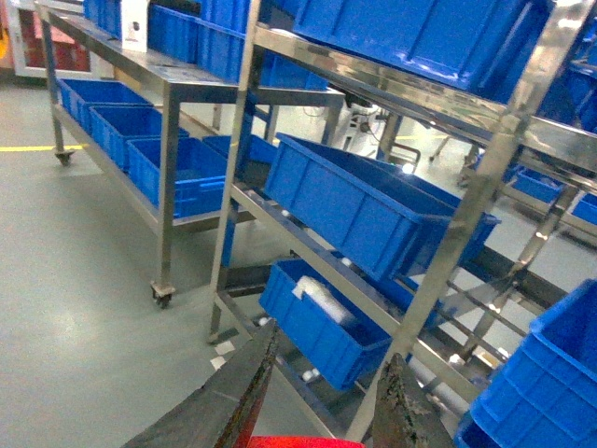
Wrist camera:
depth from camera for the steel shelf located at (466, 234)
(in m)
0.60 m

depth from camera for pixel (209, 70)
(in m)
1.43 m

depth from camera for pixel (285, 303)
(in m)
1.18 m

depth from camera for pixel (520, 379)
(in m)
0.48 m

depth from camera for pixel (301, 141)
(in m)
1.06 m

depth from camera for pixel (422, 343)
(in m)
0.69 m

